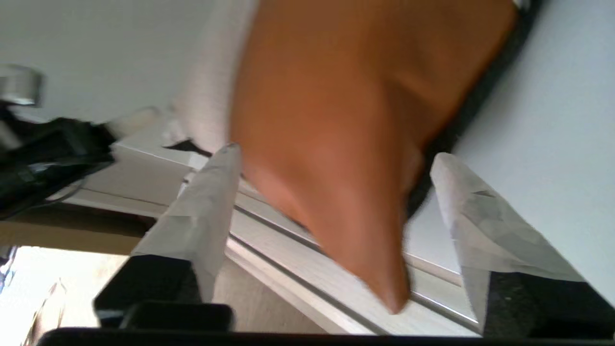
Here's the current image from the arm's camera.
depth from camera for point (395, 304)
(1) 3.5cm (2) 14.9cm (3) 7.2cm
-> (2) 14.9cm
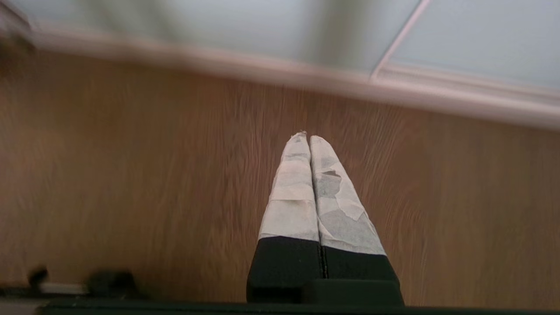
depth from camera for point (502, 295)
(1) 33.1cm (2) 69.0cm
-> (2) 69.0cm
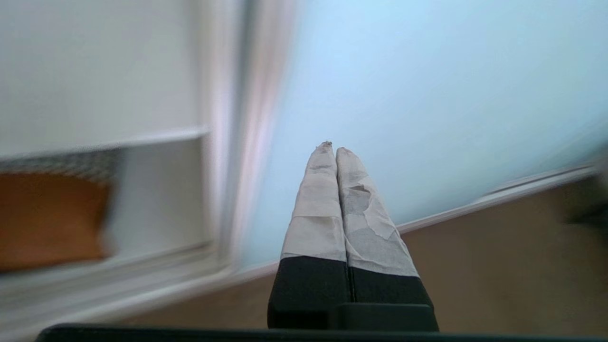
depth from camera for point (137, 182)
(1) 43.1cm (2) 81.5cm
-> (2) 81.5cm
